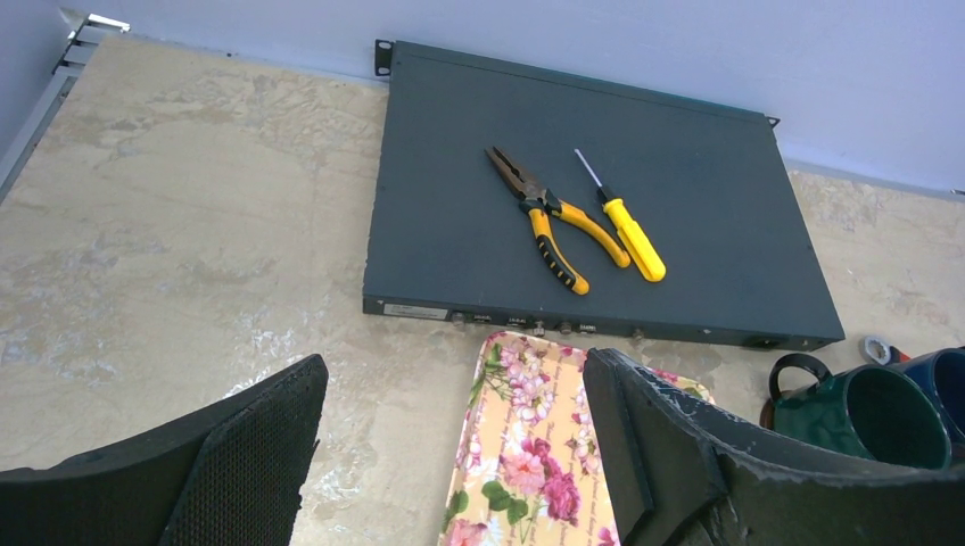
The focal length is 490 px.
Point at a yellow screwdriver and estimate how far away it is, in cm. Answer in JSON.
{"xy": [644, 256], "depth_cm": 42.1}
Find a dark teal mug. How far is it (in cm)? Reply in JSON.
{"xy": [869, 423], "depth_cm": 41.8}
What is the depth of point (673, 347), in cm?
45.7
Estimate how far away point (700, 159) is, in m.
0.518
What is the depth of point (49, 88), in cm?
44.7
